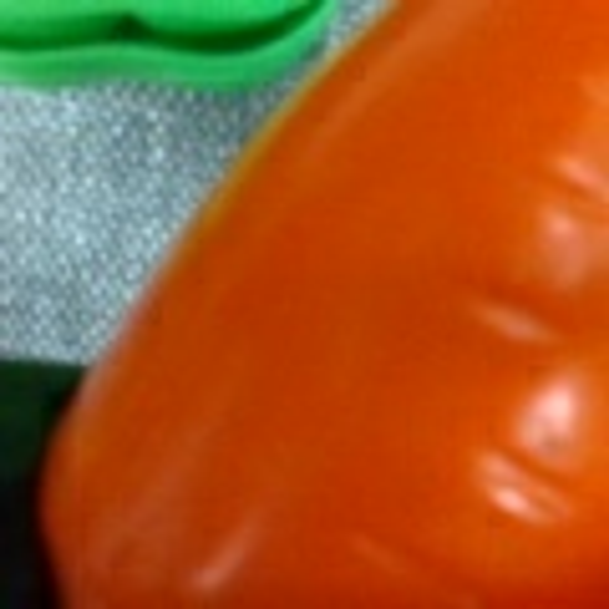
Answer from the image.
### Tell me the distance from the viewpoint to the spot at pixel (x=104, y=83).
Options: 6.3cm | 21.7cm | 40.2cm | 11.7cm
11.7cm

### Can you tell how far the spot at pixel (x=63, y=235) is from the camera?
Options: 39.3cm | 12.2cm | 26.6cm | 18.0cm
12.2cm

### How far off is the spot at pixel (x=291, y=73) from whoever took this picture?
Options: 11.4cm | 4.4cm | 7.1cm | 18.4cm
11.4cm

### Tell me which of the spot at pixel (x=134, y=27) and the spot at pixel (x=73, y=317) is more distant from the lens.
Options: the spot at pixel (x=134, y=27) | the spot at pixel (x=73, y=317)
the spot at pixel (x=73, y=317)

